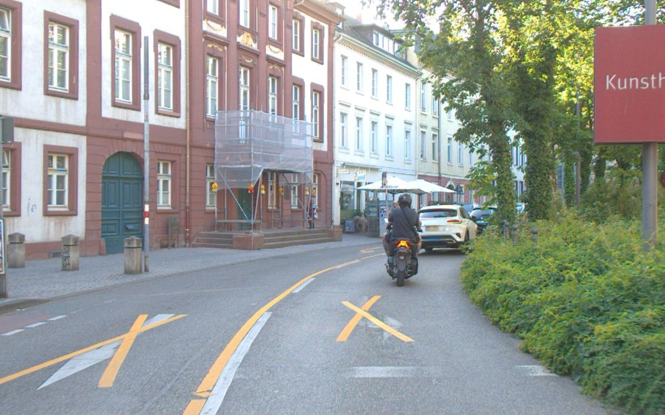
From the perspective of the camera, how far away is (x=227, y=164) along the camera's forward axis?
105 ft

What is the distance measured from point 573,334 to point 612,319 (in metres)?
0.36

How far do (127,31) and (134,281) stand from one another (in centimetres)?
1219

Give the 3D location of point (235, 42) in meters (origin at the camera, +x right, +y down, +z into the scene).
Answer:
(-3.95, -6.39, 33.93)

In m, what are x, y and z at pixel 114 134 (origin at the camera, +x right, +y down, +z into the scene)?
(-6.99, -2.23, 27.00)

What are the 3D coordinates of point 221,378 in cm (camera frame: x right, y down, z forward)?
(-97, 143, 734)

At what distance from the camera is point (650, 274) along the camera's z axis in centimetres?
740

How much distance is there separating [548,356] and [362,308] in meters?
4.74

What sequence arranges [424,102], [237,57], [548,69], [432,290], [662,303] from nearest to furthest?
[662,303]
[432,290]
[548,69]
[237,57]
[424,102]

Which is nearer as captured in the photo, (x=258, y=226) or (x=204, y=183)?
(x=204, y=183)

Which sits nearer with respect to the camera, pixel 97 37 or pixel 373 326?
pixel 373 326

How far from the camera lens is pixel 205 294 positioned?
15.0 meters

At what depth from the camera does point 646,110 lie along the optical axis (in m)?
10.5

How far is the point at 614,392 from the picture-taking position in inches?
250

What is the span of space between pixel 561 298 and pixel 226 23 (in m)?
26.8

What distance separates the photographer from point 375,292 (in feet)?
47.8

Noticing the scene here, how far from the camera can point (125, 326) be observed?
35.6ft

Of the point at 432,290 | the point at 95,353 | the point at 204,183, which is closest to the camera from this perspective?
the point at 95,353

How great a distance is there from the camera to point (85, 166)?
2580 centimetres

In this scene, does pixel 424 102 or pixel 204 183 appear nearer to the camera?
pixel 204 183

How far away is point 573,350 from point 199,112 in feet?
83.7

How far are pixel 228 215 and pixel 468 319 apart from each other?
23.1 metres

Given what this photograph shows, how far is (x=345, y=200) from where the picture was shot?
1873 inches
